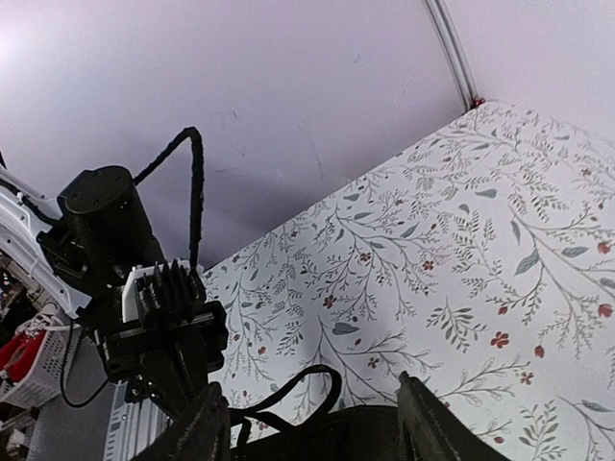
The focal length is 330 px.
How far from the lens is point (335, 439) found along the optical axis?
21.6 cm

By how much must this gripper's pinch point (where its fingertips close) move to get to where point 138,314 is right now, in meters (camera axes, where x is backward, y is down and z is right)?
(-0.070, -0.004, -0.097)

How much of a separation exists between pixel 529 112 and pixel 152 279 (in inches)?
23.39

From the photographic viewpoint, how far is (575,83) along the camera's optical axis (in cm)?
32.5

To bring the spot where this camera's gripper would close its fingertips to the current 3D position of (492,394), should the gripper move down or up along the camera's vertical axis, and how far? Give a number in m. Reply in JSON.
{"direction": "down", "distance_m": 0.082}

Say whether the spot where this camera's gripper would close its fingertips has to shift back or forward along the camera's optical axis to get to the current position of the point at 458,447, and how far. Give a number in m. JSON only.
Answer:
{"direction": "back", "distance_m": 0.039}

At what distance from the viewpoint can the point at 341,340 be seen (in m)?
0.34

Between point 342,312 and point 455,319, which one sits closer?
point 455,319

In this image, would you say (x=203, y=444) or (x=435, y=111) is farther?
(x=435, y=111)

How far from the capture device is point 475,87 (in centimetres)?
57.7

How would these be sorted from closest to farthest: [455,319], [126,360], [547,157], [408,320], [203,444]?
[203,444] < [126,360] < [455,319] < [408,320] < [547,157]

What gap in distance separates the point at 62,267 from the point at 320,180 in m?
0.49

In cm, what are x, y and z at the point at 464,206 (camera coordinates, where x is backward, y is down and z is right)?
(-38.8, -2.8, 20.0)

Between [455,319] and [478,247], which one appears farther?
[478,247]

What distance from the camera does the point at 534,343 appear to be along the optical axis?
223 millimetres

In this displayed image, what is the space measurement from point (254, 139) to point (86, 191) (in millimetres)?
403

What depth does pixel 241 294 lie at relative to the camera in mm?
494

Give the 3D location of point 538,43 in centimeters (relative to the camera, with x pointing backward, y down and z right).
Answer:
(-34.7, -27.3, 33.9)

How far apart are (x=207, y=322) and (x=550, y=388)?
0.905 feet

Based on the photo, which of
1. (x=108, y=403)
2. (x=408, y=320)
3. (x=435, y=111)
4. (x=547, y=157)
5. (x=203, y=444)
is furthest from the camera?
(x=435, y=111)

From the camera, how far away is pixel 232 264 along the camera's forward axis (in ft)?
1.89

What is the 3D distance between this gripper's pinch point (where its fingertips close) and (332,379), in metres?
0.23

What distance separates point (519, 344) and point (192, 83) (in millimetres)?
589

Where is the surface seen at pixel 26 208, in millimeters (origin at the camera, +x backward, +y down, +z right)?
(-259, -21, -302)

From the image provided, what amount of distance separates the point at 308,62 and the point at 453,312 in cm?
46.5

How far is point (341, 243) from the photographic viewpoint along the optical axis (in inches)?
18.29

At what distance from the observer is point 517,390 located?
0.670 feet
